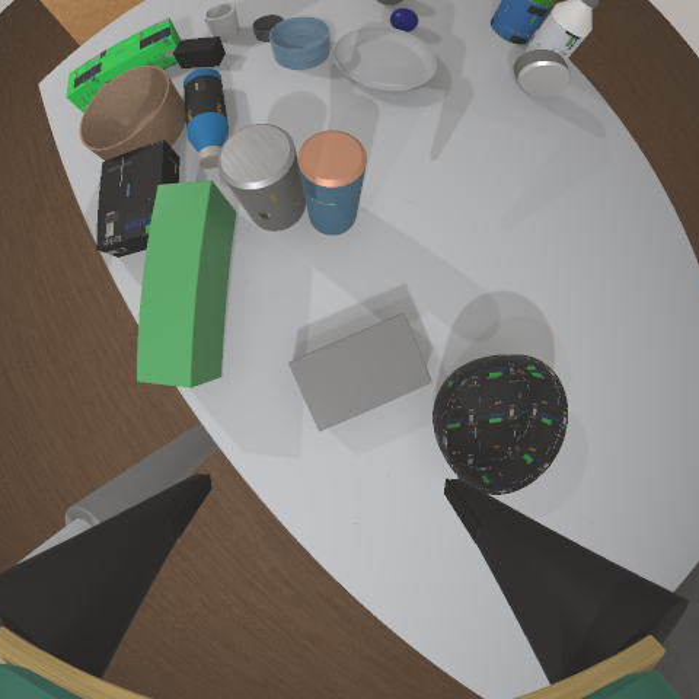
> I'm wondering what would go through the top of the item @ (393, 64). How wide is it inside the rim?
13.8 centimeters
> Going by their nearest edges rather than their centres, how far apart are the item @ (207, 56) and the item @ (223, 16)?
2.5 centimeters
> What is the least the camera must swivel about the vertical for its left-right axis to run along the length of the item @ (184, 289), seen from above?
86°
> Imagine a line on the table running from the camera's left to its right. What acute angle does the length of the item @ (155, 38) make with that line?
18°
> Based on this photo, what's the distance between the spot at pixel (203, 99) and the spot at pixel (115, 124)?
17.6 centimeters
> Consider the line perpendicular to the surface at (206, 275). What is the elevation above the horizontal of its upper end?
0°
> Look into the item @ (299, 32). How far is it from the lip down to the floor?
3.6 centimeters
